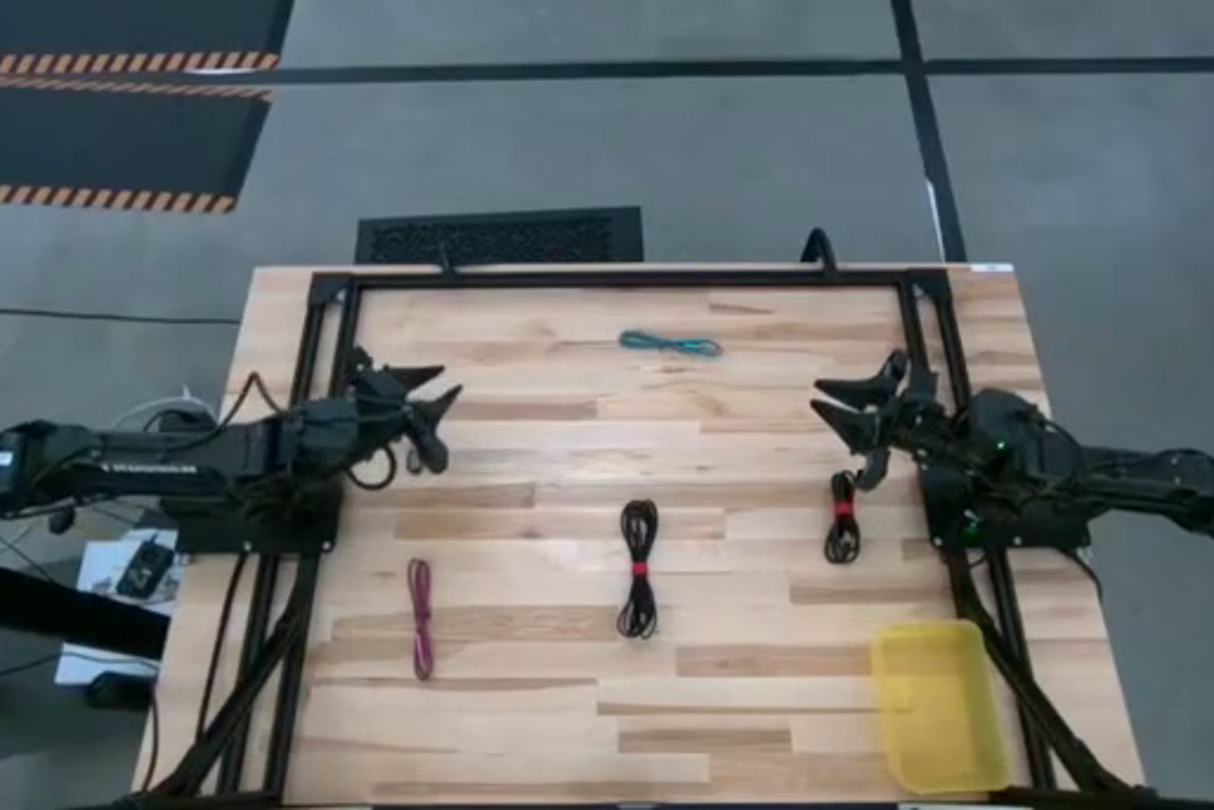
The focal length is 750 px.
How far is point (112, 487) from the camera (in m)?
0.834
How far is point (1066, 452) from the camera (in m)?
0.845
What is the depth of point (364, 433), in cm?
87.2
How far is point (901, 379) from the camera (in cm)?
90.3
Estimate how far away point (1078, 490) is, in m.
0.889
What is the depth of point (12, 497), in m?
0.769
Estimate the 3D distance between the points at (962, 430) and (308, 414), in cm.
70.3
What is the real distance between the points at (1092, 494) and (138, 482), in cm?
109.7
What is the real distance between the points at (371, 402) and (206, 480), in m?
0.219
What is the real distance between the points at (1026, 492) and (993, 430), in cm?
12.7
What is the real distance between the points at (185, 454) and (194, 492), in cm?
9.3
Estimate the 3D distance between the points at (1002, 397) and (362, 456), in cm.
71.4
